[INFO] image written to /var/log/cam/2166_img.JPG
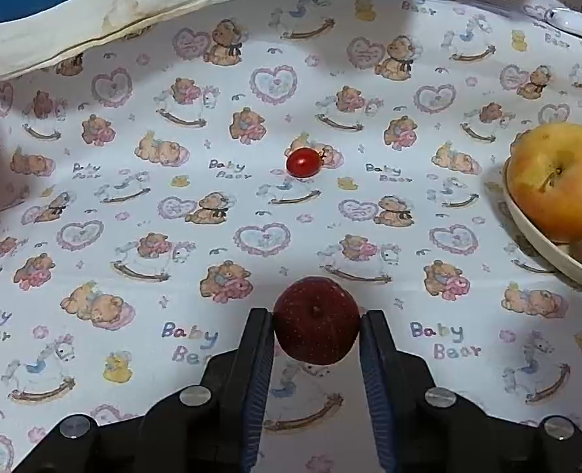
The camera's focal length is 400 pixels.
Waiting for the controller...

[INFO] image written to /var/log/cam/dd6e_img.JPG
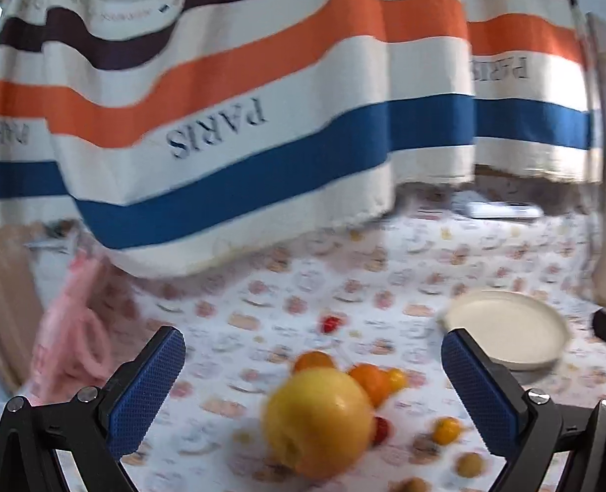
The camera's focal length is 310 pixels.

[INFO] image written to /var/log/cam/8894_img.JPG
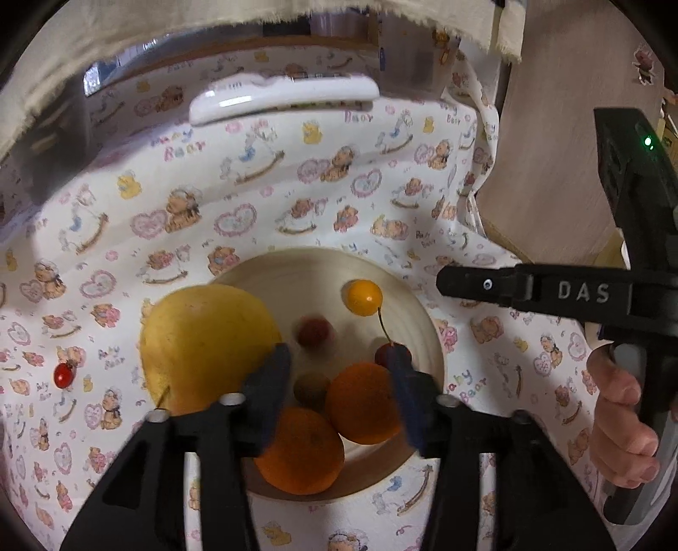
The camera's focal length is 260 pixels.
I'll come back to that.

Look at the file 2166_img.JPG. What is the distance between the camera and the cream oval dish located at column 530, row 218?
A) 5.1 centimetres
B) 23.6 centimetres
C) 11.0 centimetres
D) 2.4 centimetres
B

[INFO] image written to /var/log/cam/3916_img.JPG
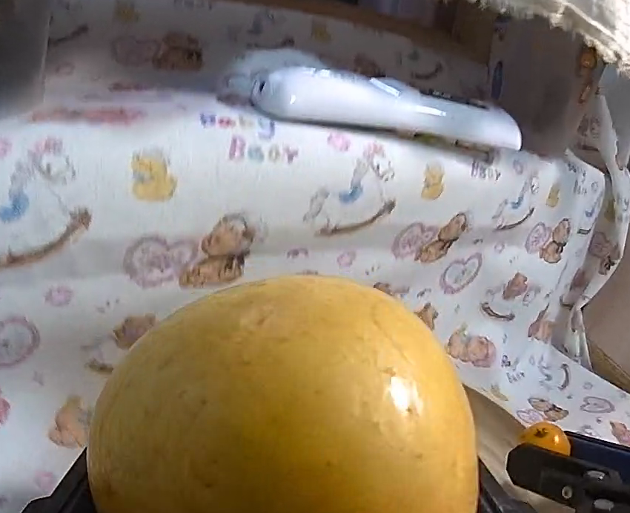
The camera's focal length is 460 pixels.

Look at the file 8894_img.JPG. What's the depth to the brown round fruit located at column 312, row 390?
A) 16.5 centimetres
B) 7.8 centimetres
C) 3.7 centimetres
A

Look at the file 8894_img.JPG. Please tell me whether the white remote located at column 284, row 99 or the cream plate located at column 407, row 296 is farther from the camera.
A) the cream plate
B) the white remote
A

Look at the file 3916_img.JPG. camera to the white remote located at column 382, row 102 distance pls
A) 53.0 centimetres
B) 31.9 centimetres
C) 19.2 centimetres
C

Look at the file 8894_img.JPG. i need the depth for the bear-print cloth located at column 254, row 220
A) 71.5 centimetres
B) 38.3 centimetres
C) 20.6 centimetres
C

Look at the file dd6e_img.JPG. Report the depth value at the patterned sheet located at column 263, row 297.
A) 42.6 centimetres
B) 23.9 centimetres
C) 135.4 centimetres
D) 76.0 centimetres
A

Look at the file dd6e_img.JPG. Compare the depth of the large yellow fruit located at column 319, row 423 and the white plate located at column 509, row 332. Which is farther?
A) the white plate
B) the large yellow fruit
A

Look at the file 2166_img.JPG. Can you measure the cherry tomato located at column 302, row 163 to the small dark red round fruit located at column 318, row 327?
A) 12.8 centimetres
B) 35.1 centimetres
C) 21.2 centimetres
C

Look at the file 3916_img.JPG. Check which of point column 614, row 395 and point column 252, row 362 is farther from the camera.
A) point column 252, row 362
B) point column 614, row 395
B

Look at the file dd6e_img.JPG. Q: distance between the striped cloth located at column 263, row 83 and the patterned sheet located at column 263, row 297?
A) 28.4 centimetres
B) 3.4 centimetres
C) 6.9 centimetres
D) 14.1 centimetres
A

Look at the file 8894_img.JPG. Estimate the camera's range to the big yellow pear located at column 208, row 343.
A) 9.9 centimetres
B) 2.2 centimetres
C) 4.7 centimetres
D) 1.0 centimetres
A

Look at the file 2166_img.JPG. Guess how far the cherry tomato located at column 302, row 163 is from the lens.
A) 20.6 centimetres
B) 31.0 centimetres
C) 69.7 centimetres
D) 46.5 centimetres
B

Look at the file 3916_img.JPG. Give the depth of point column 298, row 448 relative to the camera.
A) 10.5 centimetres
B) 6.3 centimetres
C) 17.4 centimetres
B

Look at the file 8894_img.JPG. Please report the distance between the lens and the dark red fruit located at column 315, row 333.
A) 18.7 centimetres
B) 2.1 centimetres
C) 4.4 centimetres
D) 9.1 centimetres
A

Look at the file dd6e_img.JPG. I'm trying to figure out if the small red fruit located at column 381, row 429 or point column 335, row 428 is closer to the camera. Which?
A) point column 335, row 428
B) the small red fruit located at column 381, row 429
A

